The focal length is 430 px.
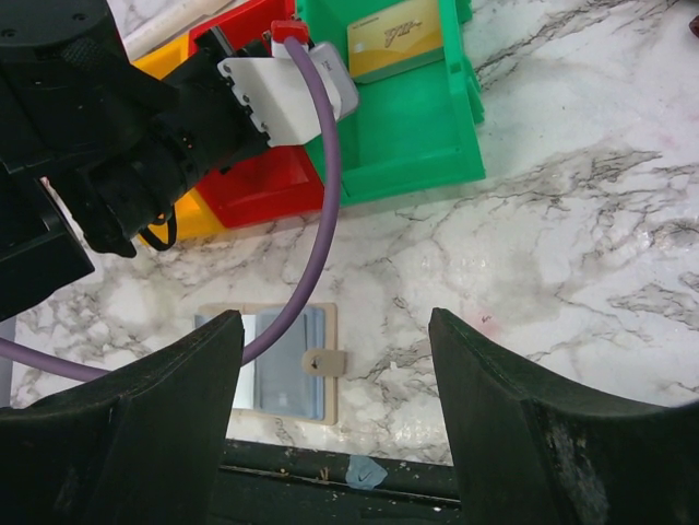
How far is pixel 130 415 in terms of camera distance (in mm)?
73

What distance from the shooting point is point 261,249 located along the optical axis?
42.3 centimetres

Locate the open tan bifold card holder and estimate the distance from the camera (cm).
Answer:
[273,377], 38.6 cm

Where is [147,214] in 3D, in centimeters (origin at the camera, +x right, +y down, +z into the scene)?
(-11.8, -2.9, 24.7)

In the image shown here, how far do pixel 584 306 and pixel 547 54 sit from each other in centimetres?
18.6

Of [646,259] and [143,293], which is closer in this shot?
[646,259]

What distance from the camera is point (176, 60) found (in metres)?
0.411

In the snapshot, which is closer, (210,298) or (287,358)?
(287,358)

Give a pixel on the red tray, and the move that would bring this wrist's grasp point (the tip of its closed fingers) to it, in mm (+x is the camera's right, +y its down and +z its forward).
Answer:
(262, 181), offset (-84, -103, 279)

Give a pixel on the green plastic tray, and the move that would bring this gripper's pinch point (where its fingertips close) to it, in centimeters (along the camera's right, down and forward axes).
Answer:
(437,131), offset (7.5, -12.7, 19.6)

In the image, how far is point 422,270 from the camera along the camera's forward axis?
34.2 cm

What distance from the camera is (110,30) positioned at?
0.185 metres

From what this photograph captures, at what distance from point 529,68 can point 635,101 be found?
7.7cm

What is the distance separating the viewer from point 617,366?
0.272 metres

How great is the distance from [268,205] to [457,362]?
0.291 metres

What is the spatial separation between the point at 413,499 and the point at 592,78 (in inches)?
13.28

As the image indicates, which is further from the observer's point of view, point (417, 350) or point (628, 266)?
point (417, 350)

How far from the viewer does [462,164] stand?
0.295m

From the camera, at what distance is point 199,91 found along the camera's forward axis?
26.9cm

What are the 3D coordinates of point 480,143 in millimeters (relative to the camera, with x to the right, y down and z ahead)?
(99, -93, 330)
